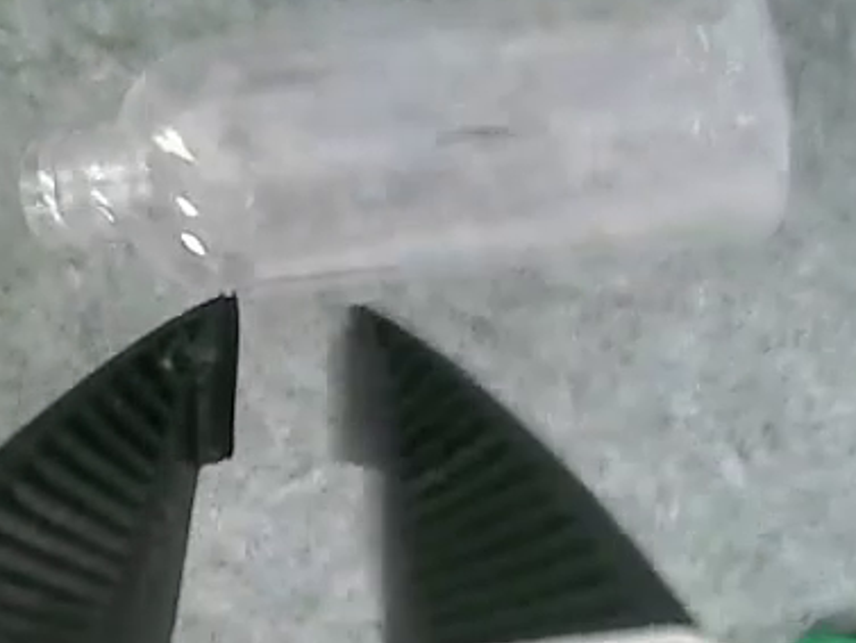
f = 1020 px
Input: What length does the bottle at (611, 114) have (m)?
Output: 0.137 meters
